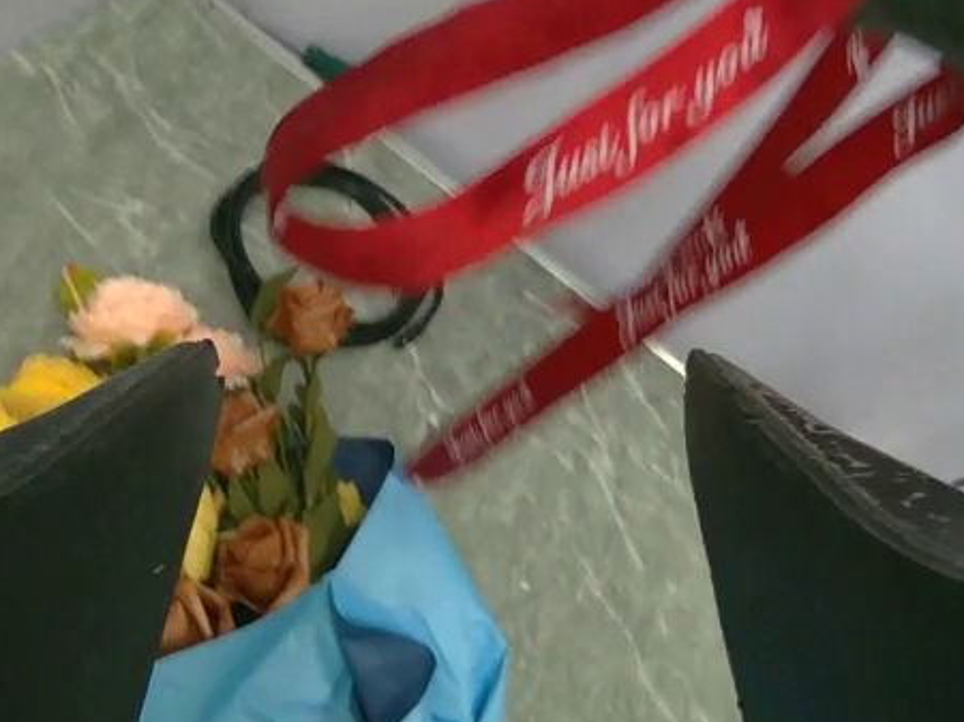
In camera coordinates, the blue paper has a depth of 0.46 m.
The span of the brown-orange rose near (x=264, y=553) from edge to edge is 0.04 m.
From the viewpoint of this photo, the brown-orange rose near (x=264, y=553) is 0.44 m away.
